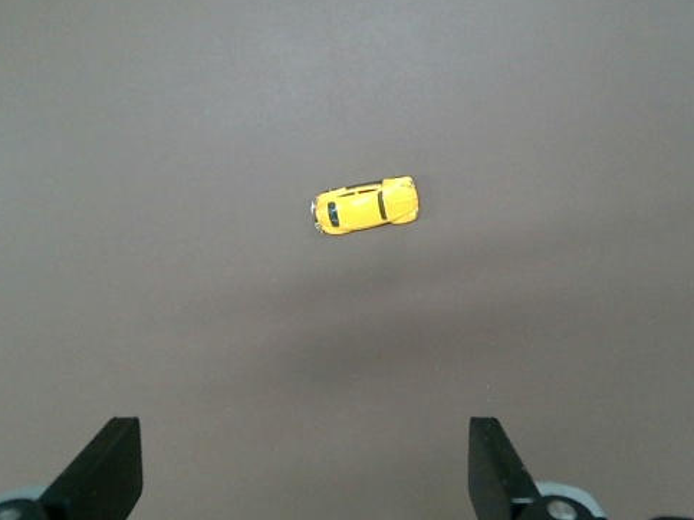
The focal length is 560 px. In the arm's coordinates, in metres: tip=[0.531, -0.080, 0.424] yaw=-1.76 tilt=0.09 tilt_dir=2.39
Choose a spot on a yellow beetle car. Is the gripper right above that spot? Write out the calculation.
Yellow beetle car: at (364, 206)
Spot straight below the gripper: (351, 212)
Gap right in the image: about 0.012 m
Gap up in the image: about 0.006 m
Image right, in the arm's axes = (cos(yaw), sin(yaw)) = (cos(-1.76), sin(-1.76)) = (-0.188, -0.982)
Image up, in the arm's axes = (-sin(yaw), cos(yaw)) = (0.982, -0.188)
Move = gap right * image right + gap up * image up = 0.012 * (-0.188, -0.982) + 0.006 * (0.982, -0.188) = (0.004, -0.013) m
Target = tip + move = (0.531, -0.080) + (0.004, -0.013) = (0.535, -0.093) m
Distance to move = sqrt(0.004^2 + (-0.013)^2) = 0.014 m
Lined up (within 0.02 m)? 0.014 < 0.02, so yes
